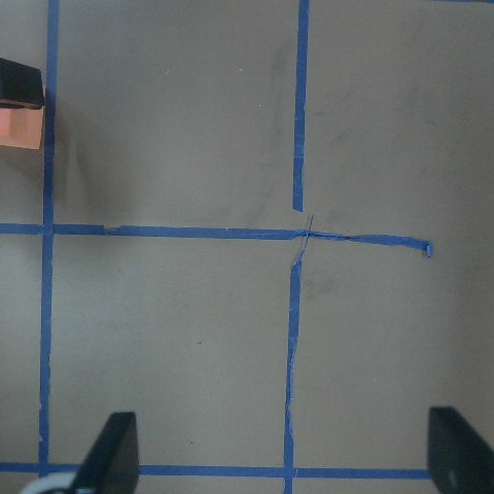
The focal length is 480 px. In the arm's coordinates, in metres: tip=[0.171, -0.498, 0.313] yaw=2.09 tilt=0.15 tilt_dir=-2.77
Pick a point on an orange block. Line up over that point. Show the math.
Orange block: pixel (5, 128)
Where the gripper would land: (250, 315)
Offset right in the image ≈ -0.209 m
Offset up in the image ≈ 0.171 m
Image right, in the arm's axes = (cos(yaw), sin(yaw)) = (cos(2.09), sin(2.09)) = (-0.496, 0.868)
Image up, in the arm's axes = (-sin(yaw), cos(yaw)) = (-0.868, -0.496)
Move = offset right × image right + offset up × image up = -0.209 × (-0.496, 0.868) + 0.171 × (-0.868, -0.496) = (-0.045, -0.266) m
New position = tip + move = (0.171, -0.498) + (-0.045, -0.266) = (0.126, -0.764) m
Length of the move = √((-0.045)² + (-0.266)²) = 0.270 m
Lined up already (within 0.02 m)? 0.270 ≥ 0.02, so no
